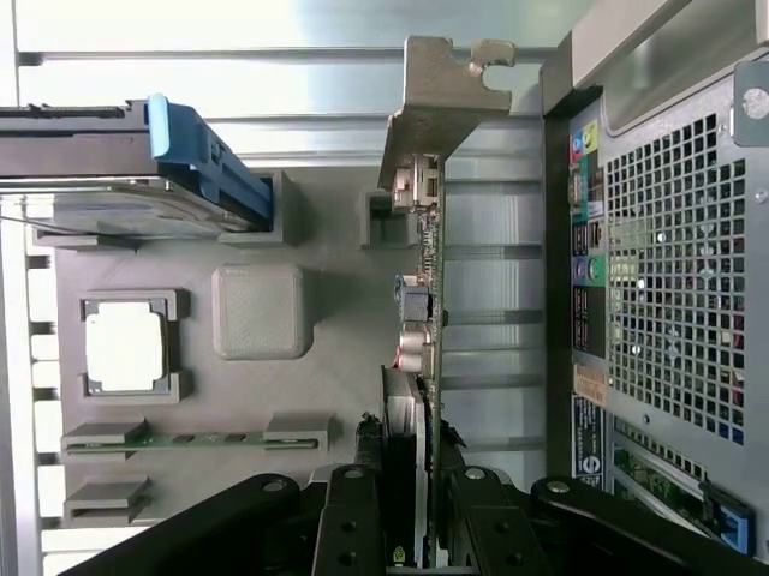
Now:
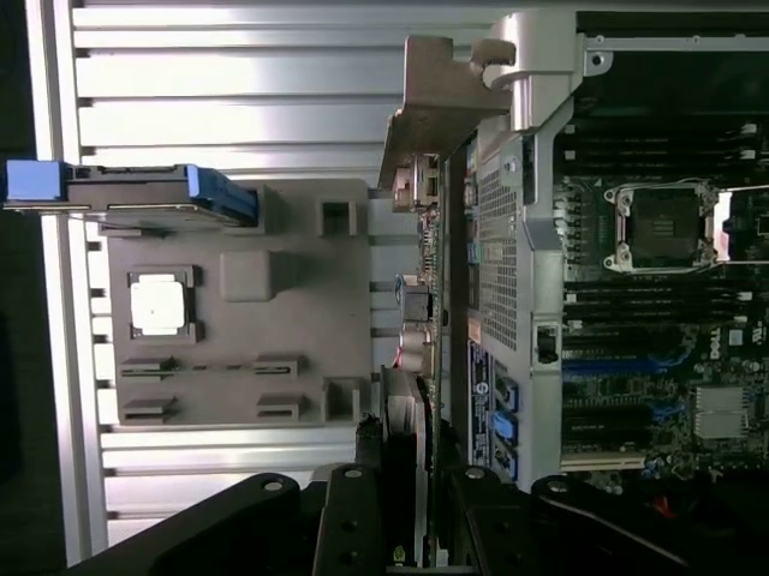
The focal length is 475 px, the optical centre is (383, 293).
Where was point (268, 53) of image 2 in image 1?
out of view
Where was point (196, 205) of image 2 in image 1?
[168, 180]
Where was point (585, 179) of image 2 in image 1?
hidden
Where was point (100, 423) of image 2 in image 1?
[41, 515]
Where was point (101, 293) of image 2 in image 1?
[47, 328]
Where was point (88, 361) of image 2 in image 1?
[25, 426]
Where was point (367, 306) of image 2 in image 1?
hidden
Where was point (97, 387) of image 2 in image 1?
[39, 462]
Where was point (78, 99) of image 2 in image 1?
[19, 55]
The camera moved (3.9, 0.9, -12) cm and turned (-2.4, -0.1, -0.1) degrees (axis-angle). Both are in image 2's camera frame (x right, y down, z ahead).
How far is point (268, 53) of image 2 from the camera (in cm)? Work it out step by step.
Match in image 1: out of view, so can't triangulate
Estimated depth ~ 39.4 cm
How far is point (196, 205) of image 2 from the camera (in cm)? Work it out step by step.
Match in image 1: (168, 180)
Lens distortion: small
Corrected for the turn = (168, 180) rotated by (2.4, 0.1, 0.1) degrees = (167, 158)
Disparity in y = 158 - 205 = -47 px
Pixels from centre = 158 - 293 = -135 px
Depth = (focal length * move down - pixels from centre * move ahead) / disparity = (475 * 0.9 - (-135) * (-12)) / (-47) = (427.5 - 1620) / (-47) = -1192.5 / (-47) = 25.4 cm
